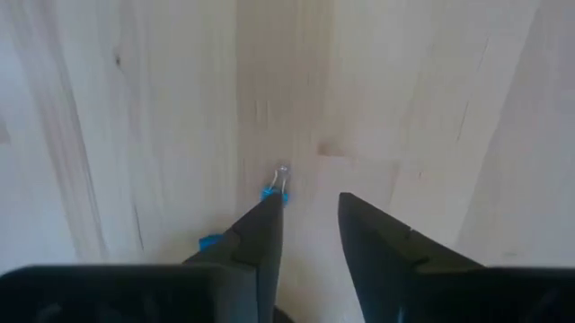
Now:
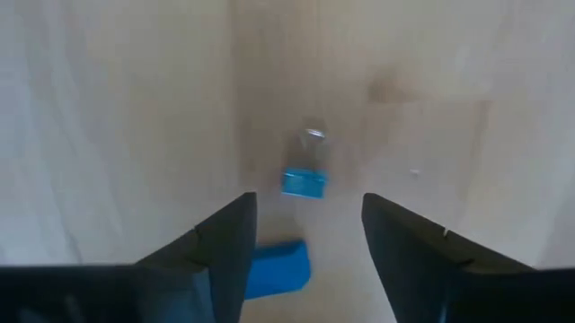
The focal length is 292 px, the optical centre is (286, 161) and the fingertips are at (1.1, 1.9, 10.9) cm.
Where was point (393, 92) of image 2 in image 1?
[335, 150]
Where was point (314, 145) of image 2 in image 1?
[283, 176]
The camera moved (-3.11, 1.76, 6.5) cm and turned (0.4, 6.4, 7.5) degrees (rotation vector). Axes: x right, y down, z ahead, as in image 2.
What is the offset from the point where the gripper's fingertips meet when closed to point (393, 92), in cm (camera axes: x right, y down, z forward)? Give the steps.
In image 1: (335, 150)
Lens distortion: small
Corrected for the turn = (335, 150) rotated by (-0.4, -6.4, -7.5) degrees = (300, 148)
Shift in x = 300 − 393 = -93 px
Pixels from centre = 300 − 286 = 14 px
Depth = (focal length × move right − pixels from centre × move ahead) / shift = (292 × (-3.11) − 14 × 6.5) / (-93) = (-908.12 − 91) / (-93) = -999.12 / (-93) = 10.7 cm
Right of the camera = (x − centre x) × depth / focal length = (393 − 286) × 10.7 / 292 = 3.9 cm
Down from the camera = (y − centre y) × depth / focal length = (92 − 161) × 10.7 / 292 = -2.5 cm
From the fingertips = (right, down, depth) − fingertips = (3.9, -2.5, 10.7) − (1.1, 1.9, 10.9) = (2.8, -4.4, -0.2) cm
Between the fingers? no
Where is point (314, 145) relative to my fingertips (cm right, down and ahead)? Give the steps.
In image 1: (283, 176)
Lens distortion: small
Corrected for the turn = (283, 176) rotated by (-0.4, -6.4, -7.5) degrees = (252, 181)
Shift in x = 252 − 314 = -62 px
Pixels from centre = 252 − 286 = -34 px
Depth = (focal length × move right − pixels from centre × move ahead) / shift = (292 × (-3.11) − (-34) × 6.5) / (-62) = (-908.12 − (-221)) / (-62) = -687.12 / (-62) = 11.1 cm
Right of the camera = (x − centre x) × depth / focal length = (314 − 286) × 11.1 / 292 = 1.1 cm
Down from the camera = (y − centre y) × depth / focal length = (145 − 161) × 11.1 / 292 = -0.6 cm
From the fingertips = (right, down, depth) − fingertips = (1.1, -0.6, 11.1) − (1.1, 1.9, 10.9) = (0.0, -2.5, 0.2) cm
Between the fingers? no
